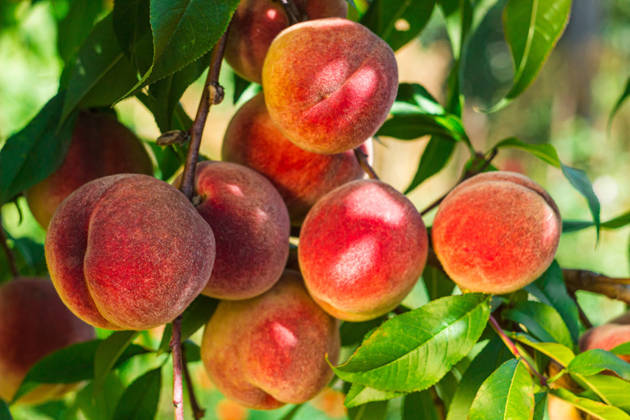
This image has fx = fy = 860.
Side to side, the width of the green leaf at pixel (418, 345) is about 3.2 cm.
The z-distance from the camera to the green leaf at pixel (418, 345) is 36.2 cm.
